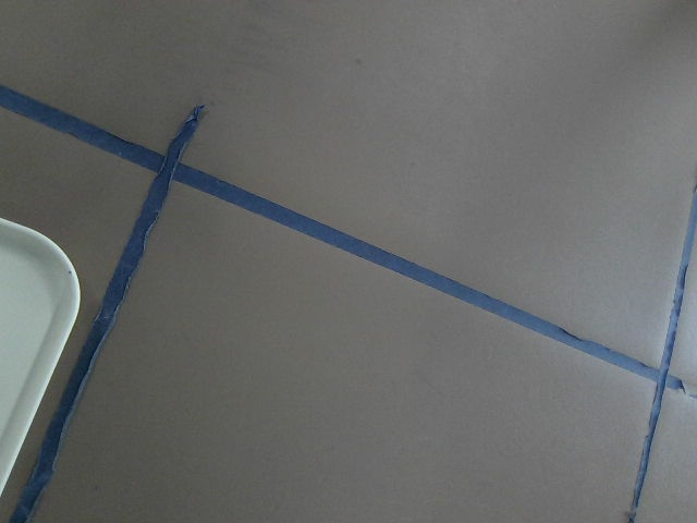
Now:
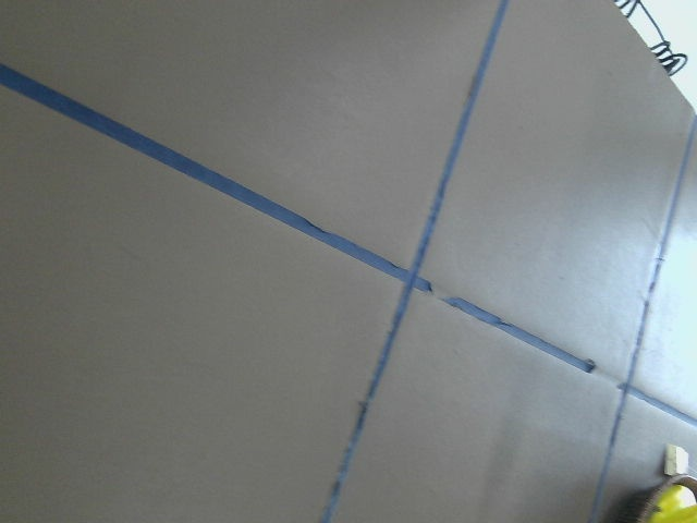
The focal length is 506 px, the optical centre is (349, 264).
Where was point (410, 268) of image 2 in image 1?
[660, 367]
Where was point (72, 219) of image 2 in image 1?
[379, 356]
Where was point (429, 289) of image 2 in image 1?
[681, 387]
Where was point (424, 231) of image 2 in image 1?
[670, 326]
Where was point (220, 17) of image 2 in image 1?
[479, 152]
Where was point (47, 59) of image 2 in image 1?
[354, 217]
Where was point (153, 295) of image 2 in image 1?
[443, 420]
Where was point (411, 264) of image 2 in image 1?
[661, 362]
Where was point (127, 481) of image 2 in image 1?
out of view
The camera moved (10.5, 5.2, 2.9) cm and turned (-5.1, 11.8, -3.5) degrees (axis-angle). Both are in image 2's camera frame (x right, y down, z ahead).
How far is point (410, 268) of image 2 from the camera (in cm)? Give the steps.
Match in image 1: (660, 367)
Lens distortion: small
With the camera's turn undone = (660, 367) rotated by (5.1, -11.8, 3.5) degrees = (523, 327)
Disparity in x = 523 - 410 = 113 px
Pixels from centre = 523 - 349 = 174 px
Depth = (focal length · move right - pixels from centre · move ahead) / disparity = (506 · 10.5 - 174 · 2.9) / 113 = (5313 - 504.6) / 113 = 4808.4 / 113 = 42.6 cm
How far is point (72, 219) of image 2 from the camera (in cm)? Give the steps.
Match in image 1: (379, 356)
Lens distortion: small
With the camera's turn undone = (379, 356) rotated by (5.1, -11.8, 3.5) degrees = (270, 309)
Disparity in x = 270 - 72 = 198 px
Pixels from centre = 270 - 349 = -79 px
Depth = (focal length · move right - pixels from centre · move ahead) / disparity = (506 · 10.5 - (-79) · 2.9) / 198 = (5313 - (-229.1)) / 198 = 5542.1 / 198 = 28.0 cm
